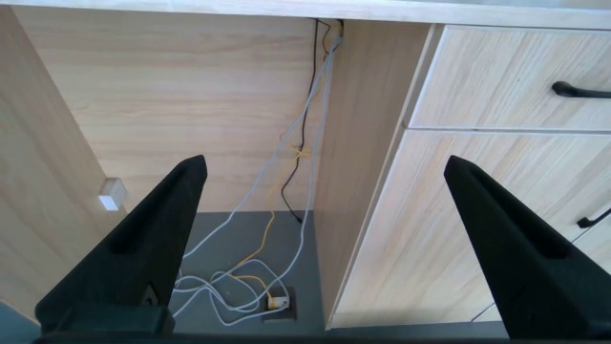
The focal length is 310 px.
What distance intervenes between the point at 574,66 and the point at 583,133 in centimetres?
12.3

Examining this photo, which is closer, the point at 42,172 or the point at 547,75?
the point at 547,75

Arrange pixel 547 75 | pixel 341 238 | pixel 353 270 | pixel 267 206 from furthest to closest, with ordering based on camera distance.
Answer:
pixel 267 206 > pixel 341 238 > pixel 353 270 > pixel 547 75

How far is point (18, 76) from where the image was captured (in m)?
0.76

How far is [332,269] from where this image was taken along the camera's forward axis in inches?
35.12

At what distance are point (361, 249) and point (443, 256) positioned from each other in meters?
0.18

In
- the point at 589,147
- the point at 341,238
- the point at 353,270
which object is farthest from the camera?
the point at 341,238

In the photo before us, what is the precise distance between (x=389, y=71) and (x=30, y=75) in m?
0.87

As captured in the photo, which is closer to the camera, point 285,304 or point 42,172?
point 42,172

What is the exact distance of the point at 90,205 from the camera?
101.5 cm

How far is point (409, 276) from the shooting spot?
72.6cm

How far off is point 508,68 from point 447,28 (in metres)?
0.10

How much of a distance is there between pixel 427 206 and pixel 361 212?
0.12 metres

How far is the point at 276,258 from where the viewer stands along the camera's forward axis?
46.40 inches

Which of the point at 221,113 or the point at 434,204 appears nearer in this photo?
the point at 434,204

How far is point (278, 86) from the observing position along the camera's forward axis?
0.90 m

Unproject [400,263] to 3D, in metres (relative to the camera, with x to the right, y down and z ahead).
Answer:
(0.195, 0.159, 0.676)

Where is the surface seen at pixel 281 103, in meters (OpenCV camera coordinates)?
(-0.075, -0.242, 0.943)

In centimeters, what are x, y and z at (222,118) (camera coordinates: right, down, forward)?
(-25.3, -20.6, 97.0)

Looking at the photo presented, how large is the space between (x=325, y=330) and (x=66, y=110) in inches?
39.68

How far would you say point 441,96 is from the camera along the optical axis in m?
0.38

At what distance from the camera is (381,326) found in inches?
37.67

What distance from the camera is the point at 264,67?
33.90 inches
